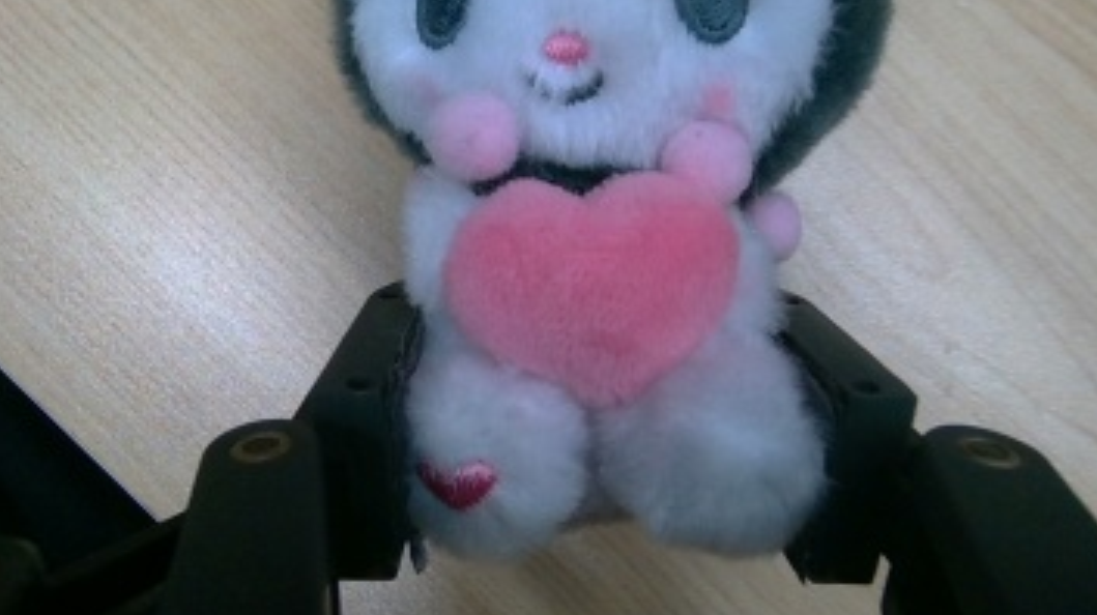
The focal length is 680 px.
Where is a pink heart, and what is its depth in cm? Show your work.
Location: (588, 277)
Edge pixels: (479, 212), (710, 327)
Size in pixels = sqrt((710 - 479)^2 + (327 - 212)^2) = 258 px
Physical size ≈ 2.5 cm
Distance = focal length * physical size / size in pixels = 680 * 2.5 / 258 = 6.6 cm
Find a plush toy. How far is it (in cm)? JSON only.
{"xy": [607, 76], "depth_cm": 6.6}
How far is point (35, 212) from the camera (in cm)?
12.9
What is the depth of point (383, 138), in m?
0.130
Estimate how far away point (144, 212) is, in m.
0.129
